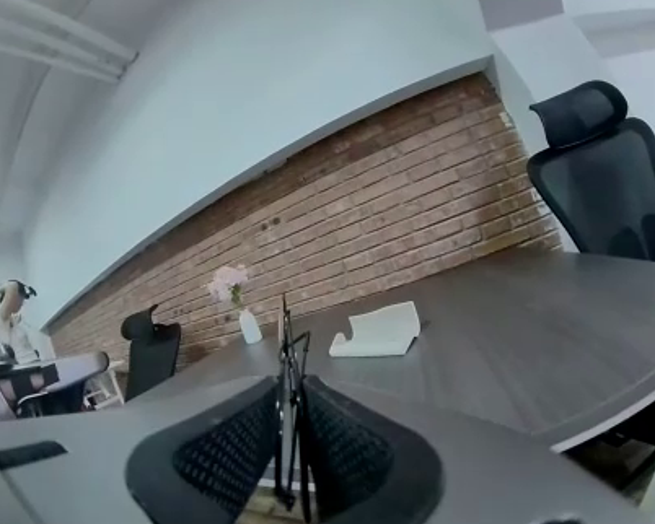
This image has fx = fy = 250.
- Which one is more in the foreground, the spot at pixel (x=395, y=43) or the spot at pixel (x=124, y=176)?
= spot at pixel (x=395, y=43)
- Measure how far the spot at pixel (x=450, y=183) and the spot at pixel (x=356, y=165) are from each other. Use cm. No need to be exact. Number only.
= 38
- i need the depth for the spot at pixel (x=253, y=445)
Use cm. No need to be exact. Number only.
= 8
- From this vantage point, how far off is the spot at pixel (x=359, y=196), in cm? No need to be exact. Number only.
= 98
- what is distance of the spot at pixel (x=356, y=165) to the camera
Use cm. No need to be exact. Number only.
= 97
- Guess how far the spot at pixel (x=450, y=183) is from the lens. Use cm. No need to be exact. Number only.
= 88
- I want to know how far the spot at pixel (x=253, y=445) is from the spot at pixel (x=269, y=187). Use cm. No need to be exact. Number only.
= 111
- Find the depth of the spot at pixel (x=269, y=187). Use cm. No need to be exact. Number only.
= 108
